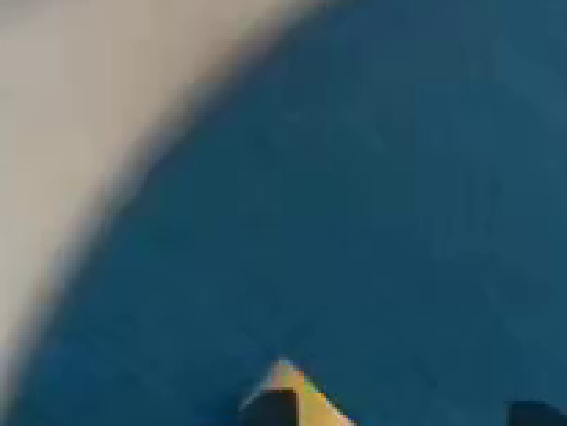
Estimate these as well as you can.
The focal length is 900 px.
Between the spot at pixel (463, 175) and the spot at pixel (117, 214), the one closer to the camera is the spot at pixel (117, 214).
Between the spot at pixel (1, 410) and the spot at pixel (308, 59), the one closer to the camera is the spot at pixel (1, 410).
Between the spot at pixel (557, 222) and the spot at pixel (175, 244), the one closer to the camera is the spot at pixel (175, 244).
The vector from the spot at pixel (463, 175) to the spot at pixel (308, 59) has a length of 4cm.
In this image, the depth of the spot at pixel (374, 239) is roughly 16cm.
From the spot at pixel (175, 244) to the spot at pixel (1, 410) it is 4cm.
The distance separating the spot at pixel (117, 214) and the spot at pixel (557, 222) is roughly 9cm.
